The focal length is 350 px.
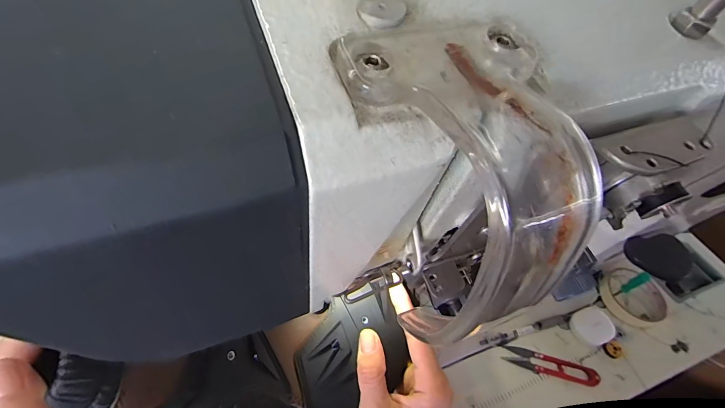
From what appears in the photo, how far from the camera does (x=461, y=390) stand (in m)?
0.43

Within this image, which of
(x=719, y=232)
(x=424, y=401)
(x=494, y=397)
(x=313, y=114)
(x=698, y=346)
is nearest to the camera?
(x=313, y=114)

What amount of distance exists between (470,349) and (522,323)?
84mm

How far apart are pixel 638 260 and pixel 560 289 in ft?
0.71

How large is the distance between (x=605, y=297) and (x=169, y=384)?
22.21 inches

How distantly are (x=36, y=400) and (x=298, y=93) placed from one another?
0.20m

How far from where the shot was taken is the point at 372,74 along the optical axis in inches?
3.04

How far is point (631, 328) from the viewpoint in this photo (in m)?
0.49

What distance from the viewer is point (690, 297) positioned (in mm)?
539

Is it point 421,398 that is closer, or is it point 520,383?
point 421,398

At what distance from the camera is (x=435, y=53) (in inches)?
3.32

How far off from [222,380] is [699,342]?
632 mm

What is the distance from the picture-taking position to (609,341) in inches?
18.74

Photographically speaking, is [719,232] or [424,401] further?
[719,232]

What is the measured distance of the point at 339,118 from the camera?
7.2 cm

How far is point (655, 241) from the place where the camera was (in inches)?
13.22

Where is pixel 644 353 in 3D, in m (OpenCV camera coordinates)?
(0.384, 0.204, 0.480)

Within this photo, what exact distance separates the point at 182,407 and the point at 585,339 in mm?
497

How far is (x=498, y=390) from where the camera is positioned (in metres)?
0.44

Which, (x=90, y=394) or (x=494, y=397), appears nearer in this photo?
(x=90, y=394)

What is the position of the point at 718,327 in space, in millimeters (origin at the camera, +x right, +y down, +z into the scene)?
(517, 180, 513)

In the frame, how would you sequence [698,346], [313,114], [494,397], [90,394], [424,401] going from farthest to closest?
[698,346], [494,397], [424,401], [90,394], [313,114]

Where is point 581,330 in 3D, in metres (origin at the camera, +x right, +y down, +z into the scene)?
(0.299, 0.173, 0.483)
